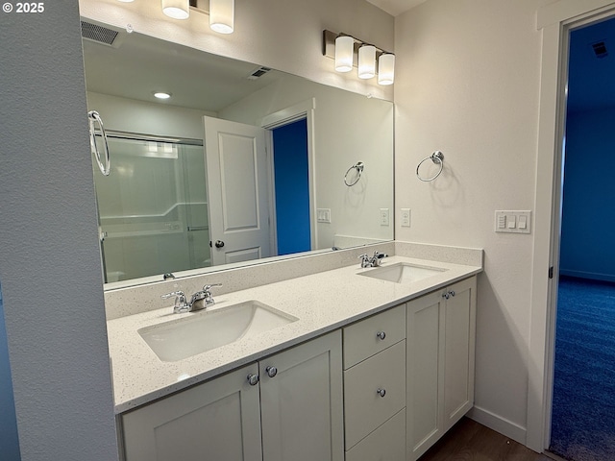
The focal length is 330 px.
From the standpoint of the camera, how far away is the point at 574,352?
258 cm

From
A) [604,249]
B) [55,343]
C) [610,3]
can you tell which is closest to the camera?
[55,343]

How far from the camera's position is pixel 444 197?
2.03m

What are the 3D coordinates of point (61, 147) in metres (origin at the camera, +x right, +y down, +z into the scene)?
(-0.39, -0.13, 0.53)

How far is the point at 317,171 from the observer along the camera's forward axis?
203cm

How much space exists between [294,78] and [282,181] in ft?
1.78

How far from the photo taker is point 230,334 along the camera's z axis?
1.32m

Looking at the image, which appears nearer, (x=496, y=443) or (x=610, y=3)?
(x=610, y=3)

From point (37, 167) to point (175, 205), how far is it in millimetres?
957

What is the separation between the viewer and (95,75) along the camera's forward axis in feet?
3.97

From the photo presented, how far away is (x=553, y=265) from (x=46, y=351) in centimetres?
199

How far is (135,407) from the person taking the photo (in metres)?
0.76

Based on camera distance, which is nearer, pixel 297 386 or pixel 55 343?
pixel 55 343

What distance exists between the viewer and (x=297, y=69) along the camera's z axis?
1739 millimetres

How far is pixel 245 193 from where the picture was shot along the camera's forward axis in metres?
1.70

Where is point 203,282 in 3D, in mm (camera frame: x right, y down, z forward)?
(-459, 230, 1451)

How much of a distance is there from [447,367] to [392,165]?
50.8 inches

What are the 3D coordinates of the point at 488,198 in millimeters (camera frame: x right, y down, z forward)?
(1009, -179, 1836)

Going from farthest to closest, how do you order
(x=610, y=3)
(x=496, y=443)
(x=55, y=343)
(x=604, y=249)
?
(x=604, y=249), (x=496, y=443), (x=610, y=3), (x=55, y=343)

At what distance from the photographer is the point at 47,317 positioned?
0.53 meters

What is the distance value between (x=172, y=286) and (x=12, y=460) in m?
0.86

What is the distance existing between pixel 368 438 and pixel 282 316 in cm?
61

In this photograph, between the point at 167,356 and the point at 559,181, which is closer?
the point at 167,356
